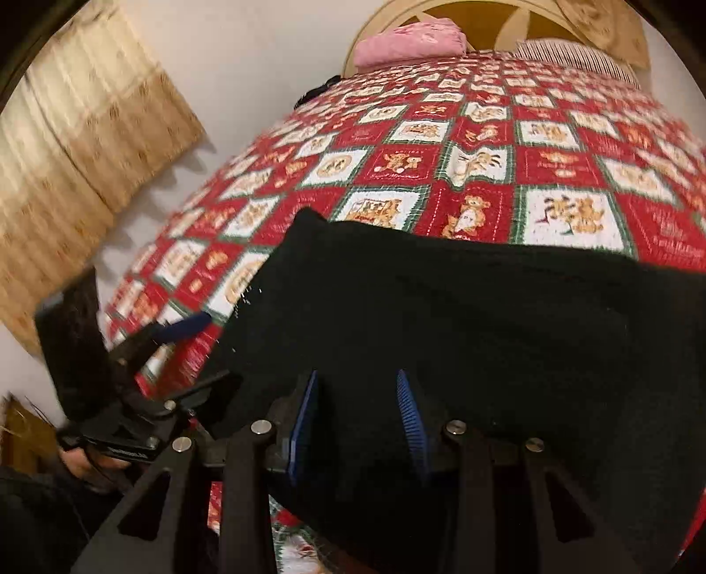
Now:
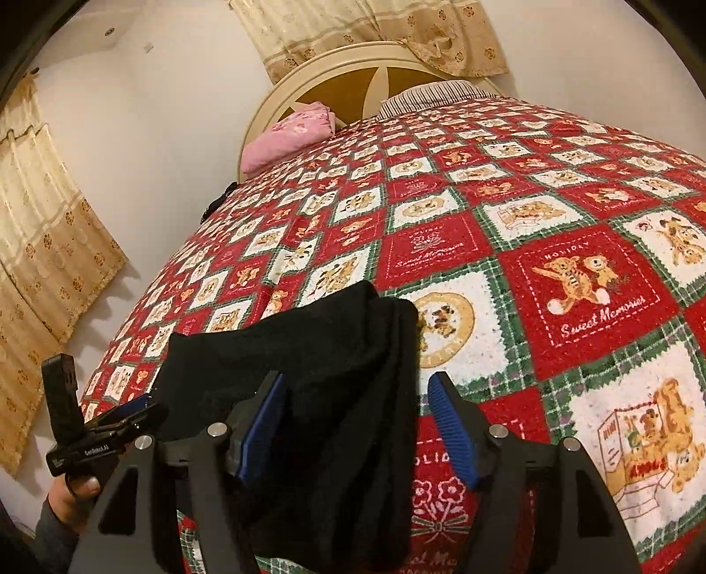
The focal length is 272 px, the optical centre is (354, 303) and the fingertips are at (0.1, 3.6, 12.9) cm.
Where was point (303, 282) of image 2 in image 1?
[516, 199]
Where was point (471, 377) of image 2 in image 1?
out of view
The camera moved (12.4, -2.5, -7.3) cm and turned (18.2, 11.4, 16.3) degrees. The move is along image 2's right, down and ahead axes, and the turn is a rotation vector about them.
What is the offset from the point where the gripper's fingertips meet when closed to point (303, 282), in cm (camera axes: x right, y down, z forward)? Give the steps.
In image 1: (516, 199)
Lens distortion: too large to triangulate
Depth by eye ≈ 29.0 cm
Right of the camera = (x − centre x) × depth / focal length = (303 − 354) × 29.0 / 272 = -5.4 cm
Down from the camera = (y − centre y) × depth / focal length = (282 − 303) × 29.0 / 272 = -2.2 cm
Offset = (right, down, depth) − fingertips = (-5.4, -2.2, 29.0) − (0.1, 3.6, 12.9) = (-5.5, -5.8, 16.1) cm
Would closing now pinch that exact spot? no
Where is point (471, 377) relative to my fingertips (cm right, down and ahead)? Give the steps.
In image 1: out of view, so can't triangulate
Depth by eye ≈ 11.1 cm
Right of the camera ≈ 5.3 cm
Down from the camera ≈ 3.3 cm
Offset = (right, down, depth) − fingertips = (5.3, 3.3, 11.1) − (0.1, 3.6, 12.9) = (5.2, -0.3, -1.8) cm
Would closing now pinch that exact spot? no
